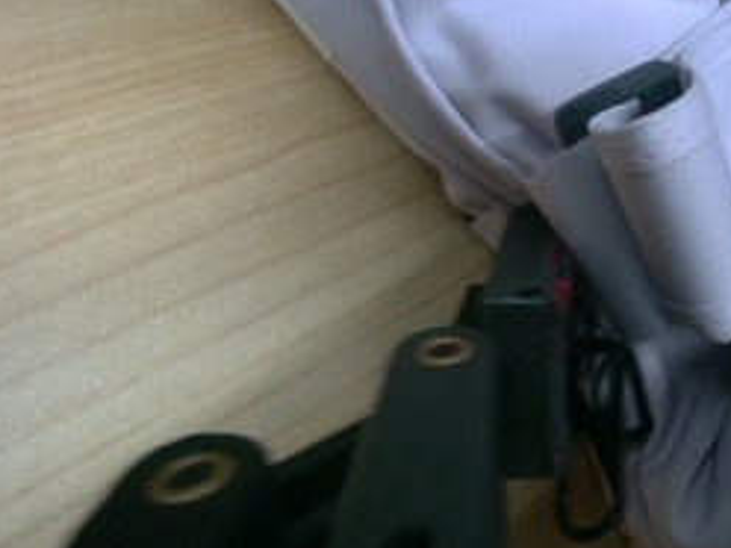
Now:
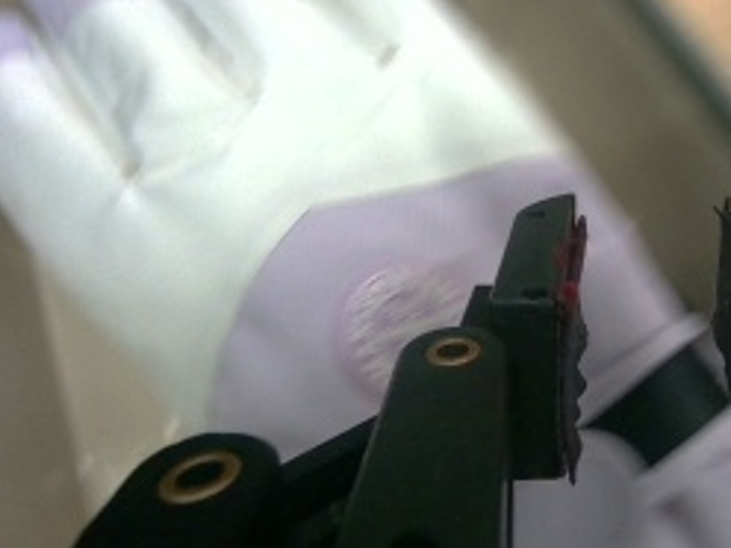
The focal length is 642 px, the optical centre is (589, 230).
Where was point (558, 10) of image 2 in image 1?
out of view
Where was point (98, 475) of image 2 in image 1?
out of view
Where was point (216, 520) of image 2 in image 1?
on the gripper
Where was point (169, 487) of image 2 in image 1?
on the gripper
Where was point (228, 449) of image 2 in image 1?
on the gripper
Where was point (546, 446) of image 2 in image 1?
on the gripper
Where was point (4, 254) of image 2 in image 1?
out of view
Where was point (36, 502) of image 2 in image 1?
out of view
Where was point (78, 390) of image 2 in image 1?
out of view
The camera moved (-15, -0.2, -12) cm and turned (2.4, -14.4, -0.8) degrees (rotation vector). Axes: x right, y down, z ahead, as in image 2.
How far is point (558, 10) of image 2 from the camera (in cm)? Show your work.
Match in image 1: out of view, so can't triangulate
Depth ≈ 19.7 cm
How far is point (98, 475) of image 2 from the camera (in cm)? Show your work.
Match in image 1: out of view, so can't triangulate
Depth ≈ 18.0 cm
